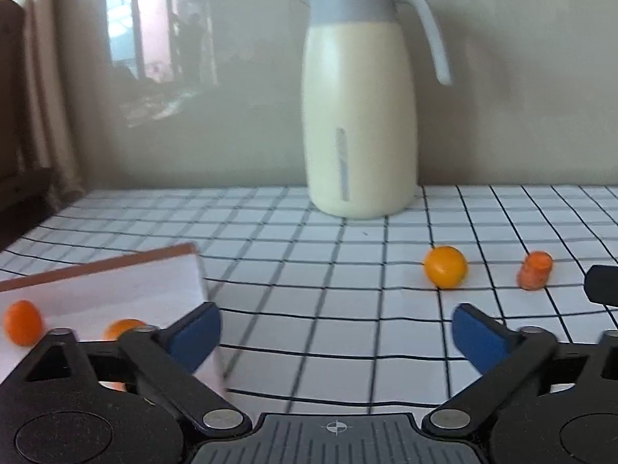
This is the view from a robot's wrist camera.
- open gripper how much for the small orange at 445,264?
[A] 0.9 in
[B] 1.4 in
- B
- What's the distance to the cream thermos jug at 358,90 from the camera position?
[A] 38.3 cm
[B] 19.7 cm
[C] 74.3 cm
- A
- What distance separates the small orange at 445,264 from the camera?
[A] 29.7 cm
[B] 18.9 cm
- A
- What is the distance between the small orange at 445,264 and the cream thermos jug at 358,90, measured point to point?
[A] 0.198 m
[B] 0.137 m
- A
